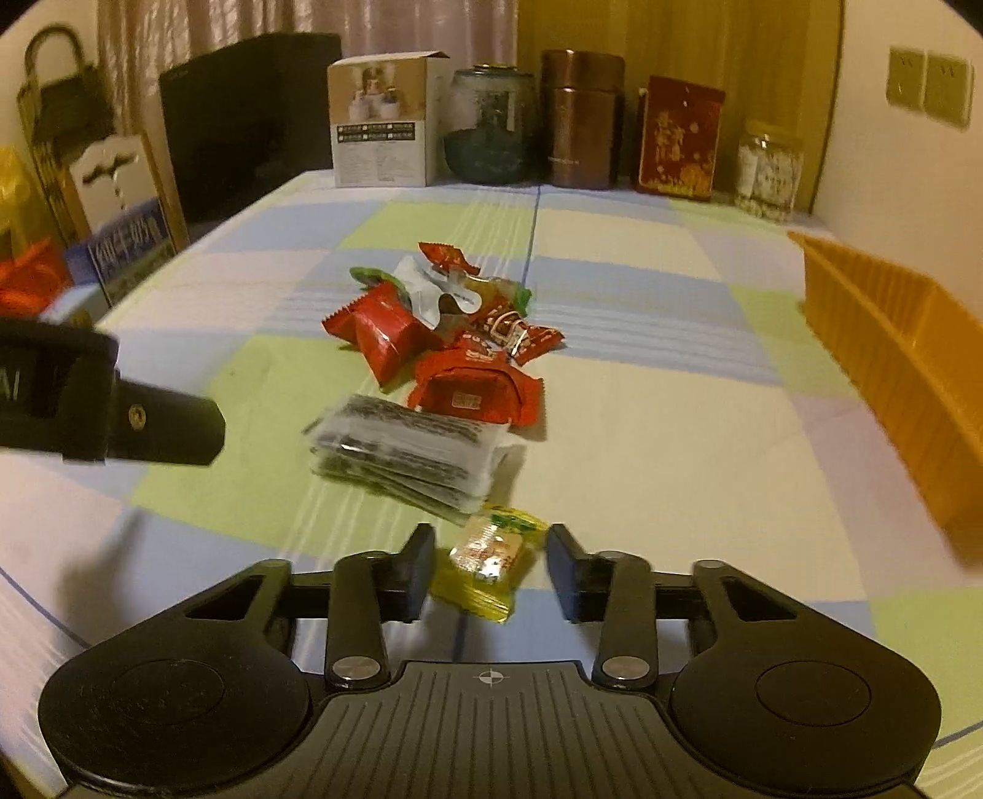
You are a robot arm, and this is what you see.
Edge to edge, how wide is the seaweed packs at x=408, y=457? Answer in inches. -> approximately 1.5 in
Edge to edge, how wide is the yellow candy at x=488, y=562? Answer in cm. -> approximately 2.8 cm
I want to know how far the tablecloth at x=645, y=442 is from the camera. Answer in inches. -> approximately 8.3 in
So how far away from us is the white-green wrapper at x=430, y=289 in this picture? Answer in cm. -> approximately 27.8 cm
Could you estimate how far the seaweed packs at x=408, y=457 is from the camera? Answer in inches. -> approximately 7.2 in
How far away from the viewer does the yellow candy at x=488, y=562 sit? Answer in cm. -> approximately 15.4 cm
